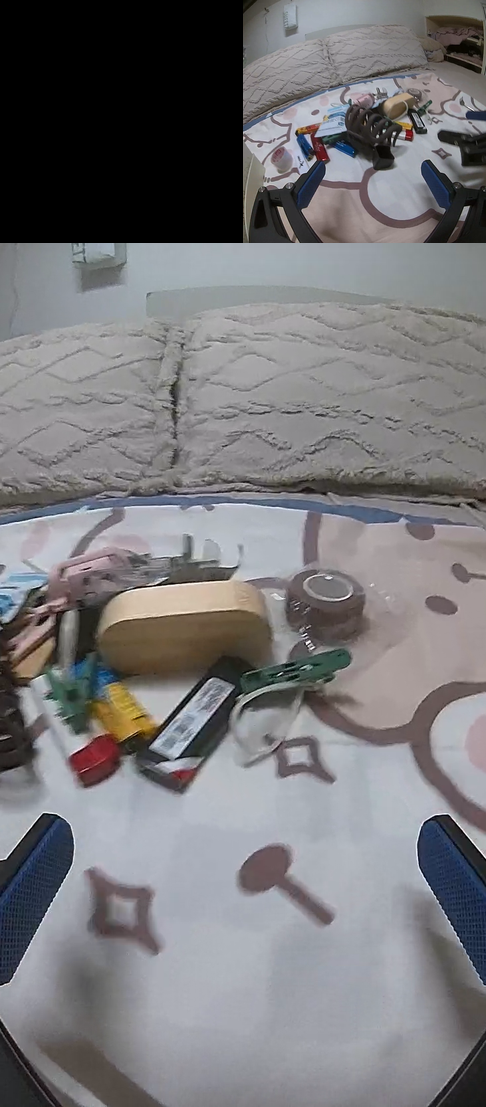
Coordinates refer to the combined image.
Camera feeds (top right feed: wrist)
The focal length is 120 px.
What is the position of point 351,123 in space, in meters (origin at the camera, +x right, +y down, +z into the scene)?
(-0.019, 0.003, 0.168)

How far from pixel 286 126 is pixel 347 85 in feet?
0.733

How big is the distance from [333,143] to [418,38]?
36.41 inches

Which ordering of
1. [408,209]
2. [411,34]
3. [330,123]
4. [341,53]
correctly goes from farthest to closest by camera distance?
1. [411,34]
2. [341,53]
3. [330,123]
4. [408,209]

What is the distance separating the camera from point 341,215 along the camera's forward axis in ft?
0.336

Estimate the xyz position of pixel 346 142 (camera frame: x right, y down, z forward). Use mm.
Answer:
(-32, 37, 198)

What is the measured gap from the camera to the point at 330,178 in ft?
0.492

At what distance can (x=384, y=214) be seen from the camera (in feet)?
0.321

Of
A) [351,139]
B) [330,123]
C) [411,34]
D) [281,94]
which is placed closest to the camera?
[351,139]

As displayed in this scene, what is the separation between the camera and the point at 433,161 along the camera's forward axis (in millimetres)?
143

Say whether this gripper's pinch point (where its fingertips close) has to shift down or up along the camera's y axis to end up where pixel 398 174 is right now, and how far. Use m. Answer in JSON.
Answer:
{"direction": "down", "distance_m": 0.029}

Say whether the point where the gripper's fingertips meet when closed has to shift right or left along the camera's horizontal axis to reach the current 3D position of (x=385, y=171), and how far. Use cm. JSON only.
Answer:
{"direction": "right", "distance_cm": 2.1}

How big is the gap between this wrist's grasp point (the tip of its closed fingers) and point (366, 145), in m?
0.036

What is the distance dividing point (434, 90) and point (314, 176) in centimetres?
41.4

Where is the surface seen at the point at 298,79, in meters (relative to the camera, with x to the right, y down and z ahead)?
(-0.313, -0.203, 0.453)

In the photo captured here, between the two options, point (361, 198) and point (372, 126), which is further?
point (372, 126)

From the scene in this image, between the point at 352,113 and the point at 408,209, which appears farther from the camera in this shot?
the point at 352,113

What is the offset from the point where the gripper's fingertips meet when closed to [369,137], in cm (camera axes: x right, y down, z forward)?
(-0.1, -2.2, 2.4)

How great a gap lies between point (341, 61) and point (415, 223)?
2.181ft

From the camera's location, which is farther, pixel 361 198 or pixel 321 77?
pixel 321 77

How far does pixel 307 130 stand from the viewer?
235mm

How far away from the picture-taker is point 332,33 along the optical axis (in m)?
0.782

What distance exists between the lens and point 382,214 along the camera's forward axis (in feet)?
0.322

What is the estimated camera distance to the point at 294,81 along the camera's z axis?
446 millimetres

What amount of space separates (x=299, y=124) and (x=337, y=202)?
0.227 metres

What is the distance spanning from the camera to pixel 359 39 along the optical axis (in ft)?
1.816

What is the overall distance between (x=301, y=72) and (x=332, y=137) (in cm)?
45.1
